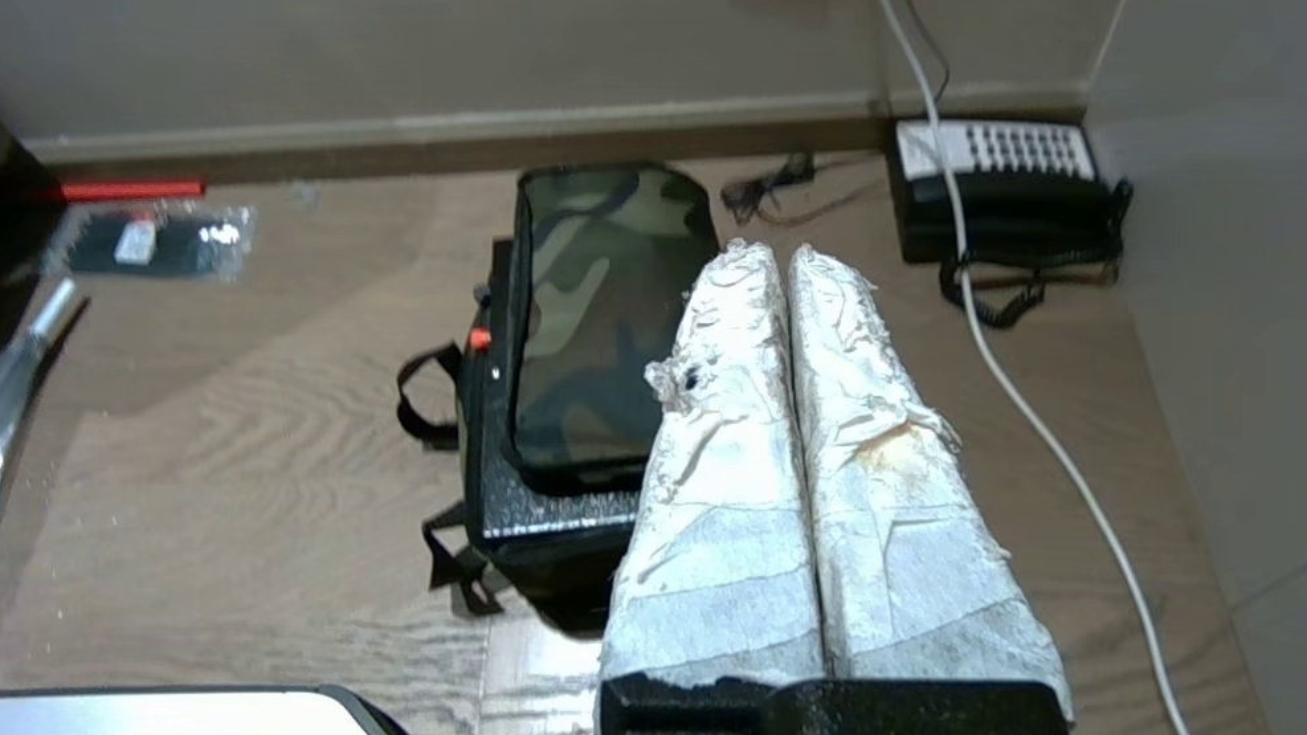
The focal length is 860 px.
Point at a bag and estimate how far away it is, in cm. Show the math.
Location: (607, 253)
Edge pixels: (467, 607), (602, 167)
Span in the image = sqrt((602 - 467)^2 + (607 - 167)^2) = 460 px
Actual span: about 39.9 cm
Depth = focal length * actual span / span in the image = 860 * 39.9 / 460 = 74.6 cm
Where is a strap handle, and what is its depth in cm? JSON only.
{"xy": [436, 432], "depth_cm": 80.0}
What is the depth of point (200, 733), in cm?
43.6
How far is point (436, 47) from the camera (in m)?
0.849
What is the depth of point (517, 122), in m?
0.932
